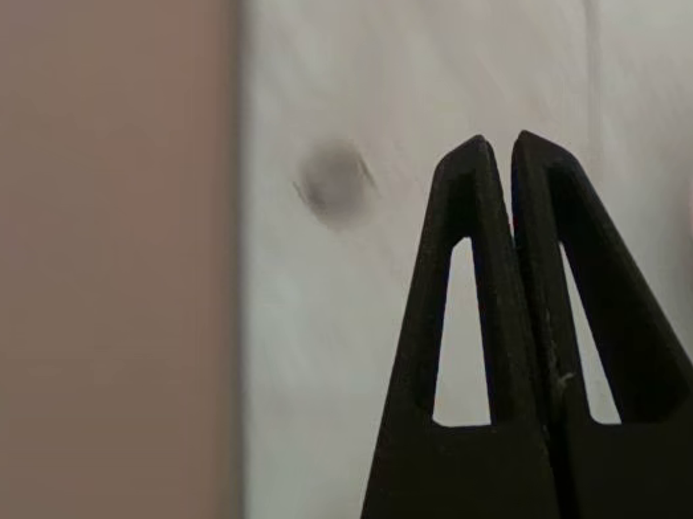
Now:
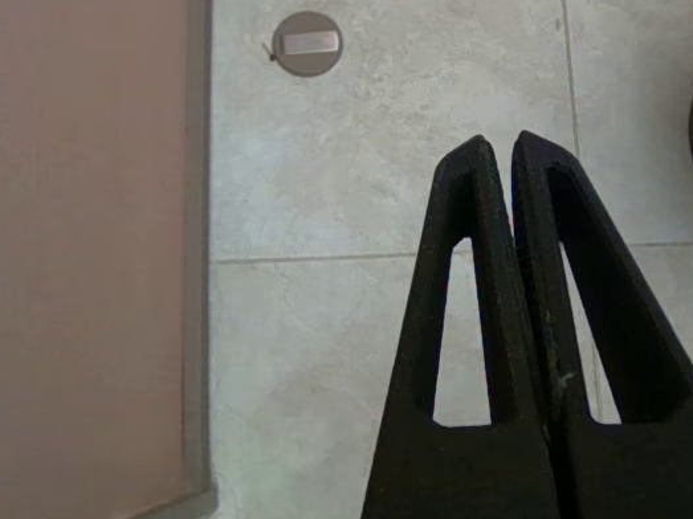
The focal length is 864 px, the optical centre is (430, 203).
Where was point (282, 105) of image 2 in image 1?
[313, 246]
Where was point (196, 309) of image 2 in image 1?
[234, 450]
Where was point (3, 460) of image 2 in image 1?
out of view
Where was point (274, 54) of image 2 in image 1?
[307, 194]
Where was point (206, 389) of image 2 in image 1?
out of view
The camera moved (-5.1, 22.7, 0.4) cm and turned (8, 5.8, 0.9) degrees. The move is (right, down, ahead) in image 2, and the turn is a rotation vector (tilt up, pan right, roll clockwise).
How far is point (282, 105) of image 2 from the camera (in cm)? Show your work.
In image 1: (313, 246)
Lens distortion: small
Without the rotation = (313, 246) rotated by (-8, -5.8, -0.9) degrees = (221, 373)
Disparity in y = 373 - 105 = 268 px
Pixels from centre = 373 - 203 = 170 px
Depth = (focal length × move down - pixels from centre × move ahead) / disparity = (864 × 22.7 - 170 × 0.4) / 268 = (19612.8 - 68) / 268 = 19544.8 / 268 = 72.9 cm
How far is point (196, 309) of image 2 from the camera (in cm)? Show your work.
In image 1: (234, 450)
Lens distortion: small
Without the rotation = (234, 450) rotated by (-8, -5.8, -0.9) degrees = (131, 601)
Disparity in y = 601 - 309 = 292 px
Pixels from centre = 601 - 203 = 398 px
Depth = (focal length × move down - pixels from centre × move ahead) / disparity = (864 × 22.7 - 398 × 0.4) / 292 = (19612.8 - 159.2) / 292 = 19453.6 / 292 = 66.6 cm
